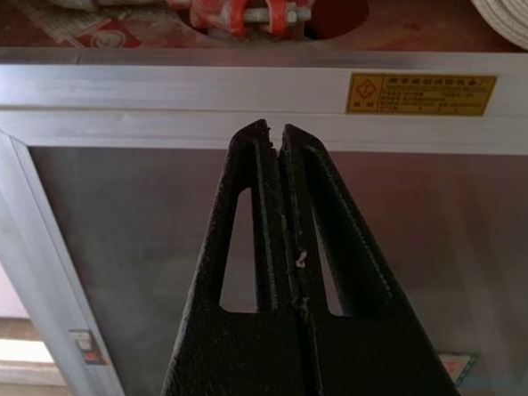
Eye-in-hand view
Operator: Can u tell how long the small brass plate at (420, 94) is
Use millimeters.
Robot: 90 mm, roughly.
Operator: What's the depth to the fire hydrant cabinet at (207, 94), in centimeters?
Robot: Somewhere near 38.1 cm.
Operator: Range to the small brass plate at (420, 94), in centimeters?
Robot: I'd say 36.6 cm.
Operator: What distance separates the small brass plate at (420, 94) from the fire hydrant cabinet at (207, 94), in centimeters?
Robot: About 13.7 cm apart.
